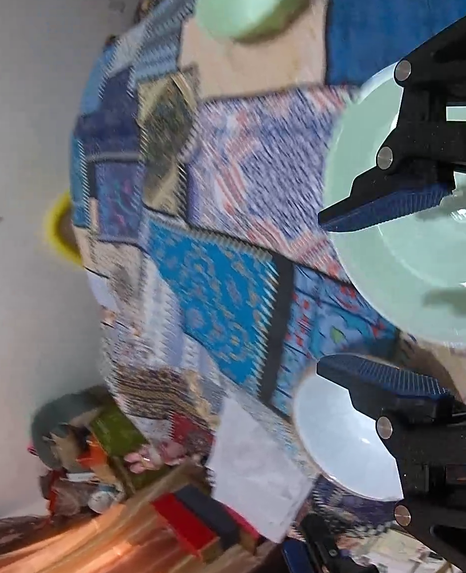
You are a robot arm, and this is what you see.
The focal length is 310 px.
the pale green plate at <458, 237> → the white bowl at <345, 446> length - 22.4 centimetres
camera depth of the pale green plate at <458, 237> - 16.4 centimetres
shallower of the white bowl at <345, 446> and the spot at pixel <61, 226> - The white bowl at <345, 446>
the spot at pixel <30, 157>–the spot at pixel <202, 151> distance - 126.3 centimetres
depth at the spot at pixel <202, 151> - 35.2 centimetres
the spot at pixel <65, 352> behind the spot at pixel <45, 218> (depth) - 22.3 centimetres
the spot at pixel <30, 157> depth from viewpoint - 111.1 centimetres
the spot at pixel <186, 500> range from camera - 90.2 centimetres
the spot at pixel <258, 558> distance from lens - 108.5 centimetres
